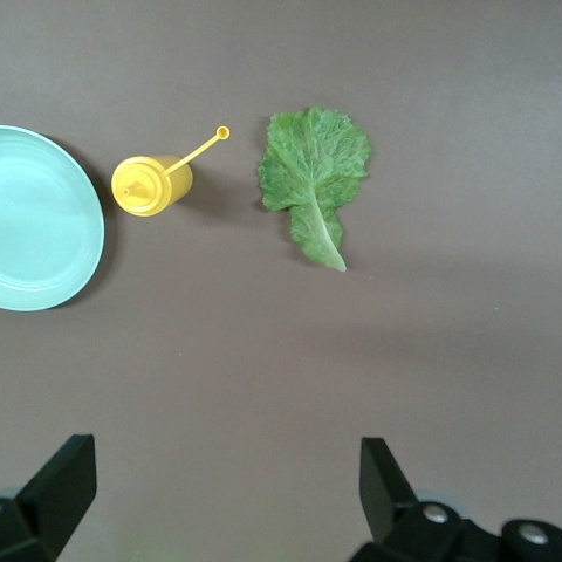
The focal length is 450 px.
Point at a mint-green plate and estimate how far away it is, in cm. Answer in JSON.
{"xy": [11, 219], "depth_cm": 49.6}
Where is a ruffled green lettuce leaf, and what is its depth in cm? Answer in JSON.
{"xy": [314, 176], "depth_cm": 46.9}
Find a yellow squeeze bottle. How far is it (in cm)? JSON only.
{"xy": [151, 185], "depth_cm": 34.6}
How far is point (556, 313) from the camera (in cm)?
52.3
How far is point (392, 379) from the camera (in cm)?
54.8
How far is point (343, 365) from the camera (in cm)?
54.4
